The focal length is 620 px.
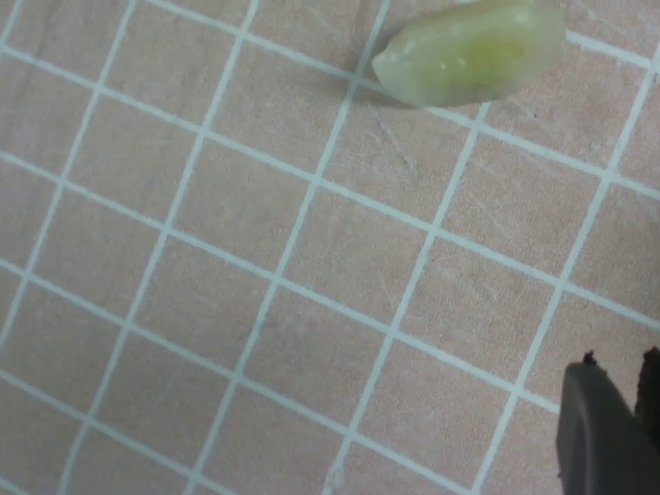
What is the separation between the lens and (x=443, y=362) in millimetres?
226

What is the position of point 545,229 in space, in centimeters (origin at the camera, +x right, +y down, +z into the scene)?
(7.8, -0.7, 22.0)

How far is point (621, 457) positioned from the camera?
8.0 centimetres

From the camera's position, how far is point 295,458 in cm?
23.9

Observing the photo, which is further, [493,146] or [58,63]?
[58,63]

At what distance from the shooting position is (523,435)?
218mm

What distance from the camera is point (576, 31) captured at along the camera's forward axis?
222 mm

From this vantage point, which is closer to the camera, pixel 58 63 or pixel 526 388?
pixel 526 388

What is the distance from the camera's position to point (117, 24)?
0.867 ft

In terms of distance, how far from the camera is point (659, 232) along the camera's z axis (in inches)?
8.31

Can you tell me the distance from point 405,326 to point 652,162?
10.5 cm

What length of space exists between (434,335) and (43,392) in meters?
0.164

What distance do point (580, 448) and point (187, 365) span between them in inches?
7.59

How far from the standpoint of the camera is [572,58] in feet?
0.727

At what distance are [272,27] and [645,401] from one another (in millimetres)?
202

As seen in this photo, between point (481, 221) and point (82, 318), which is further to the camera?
point (82, 318)

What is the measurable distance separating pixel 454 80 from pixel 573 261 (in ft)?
0.252

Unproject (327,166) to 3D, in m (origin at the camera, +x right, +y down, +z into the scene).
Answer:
(-0.001, -0.031, 0.241)

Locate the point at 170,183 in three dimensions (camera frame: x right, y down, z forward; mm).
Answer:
(-64, -25, 256)

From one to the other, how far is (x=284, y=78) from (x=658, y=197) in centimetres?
14.5

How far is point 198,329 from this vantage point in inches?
9.89
